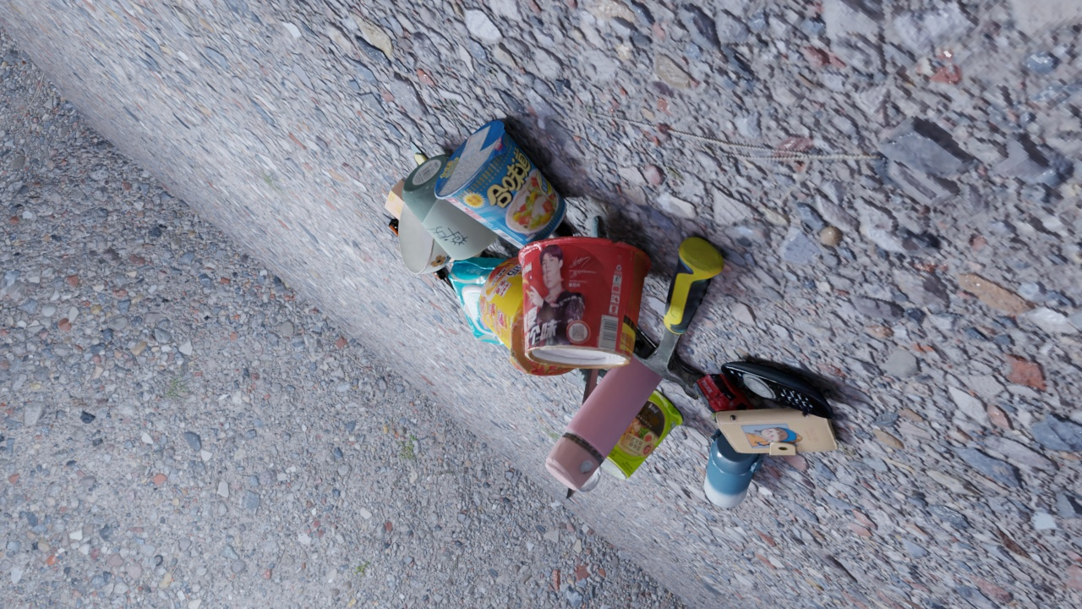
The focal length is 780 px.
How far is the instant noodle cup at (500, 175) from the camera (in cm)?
78.6
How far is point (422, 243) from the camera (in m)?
1.03
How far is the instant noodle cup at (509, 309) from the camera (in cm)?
96.3
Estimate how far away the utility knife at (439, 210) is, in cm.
99.9
